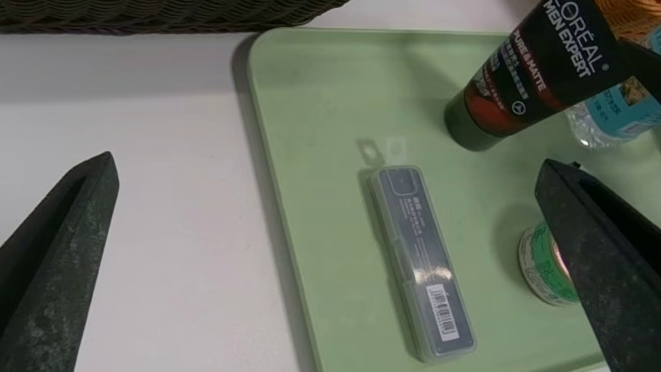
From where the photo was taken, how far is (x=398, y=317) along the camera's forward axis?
35.3 centimetres

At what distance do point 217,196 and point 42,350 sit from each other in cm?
26.3

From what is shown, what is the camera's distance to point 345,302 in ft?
1.13

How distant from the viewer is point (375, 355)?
0.34 meters

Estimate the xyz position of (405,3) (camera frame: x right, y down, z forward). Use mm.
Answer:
(61, -152, 478)

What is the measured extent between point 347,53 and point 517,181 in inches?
6.34

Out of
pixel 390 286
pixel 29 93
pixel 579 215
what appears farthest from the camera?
pixel 390 286

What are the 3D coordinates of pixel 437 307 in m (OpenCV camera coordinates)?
(0.064, 0.074, 0.350)

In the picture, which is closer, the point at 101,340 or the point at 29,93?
the point at 101,340

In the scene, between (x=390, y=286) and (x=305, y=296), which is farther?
(x=390, y=286)

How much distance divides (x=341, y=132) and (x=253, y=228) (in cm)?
9.8

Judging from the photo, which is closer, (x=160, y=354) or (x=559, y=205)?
(x=559, y=205)

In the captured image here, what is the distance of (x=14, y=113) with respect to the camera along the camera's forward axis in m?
0.31

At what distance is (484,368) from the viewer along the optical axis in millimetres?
364

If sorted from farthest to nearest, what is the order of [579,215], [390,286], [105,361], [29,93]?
1. [390,286]
2. [29,93]
3. [105,361]
4. [579,215]

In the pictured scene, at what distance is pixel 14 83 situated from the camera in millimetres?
316

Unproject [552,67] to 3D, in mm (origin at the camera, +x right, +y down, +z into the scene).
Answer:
(136, -73, 361)

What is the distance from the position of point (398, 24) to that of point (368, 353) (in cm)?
26.4

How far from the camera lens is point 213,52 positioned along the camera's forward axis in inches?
14.98

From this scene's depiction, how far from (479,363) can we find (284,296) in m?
0.13

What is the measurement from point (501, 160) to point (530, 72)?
0.09 m

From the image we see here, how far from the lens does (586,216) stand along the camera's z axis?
108 mm

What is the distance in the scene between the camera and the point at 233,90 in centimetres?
37.5
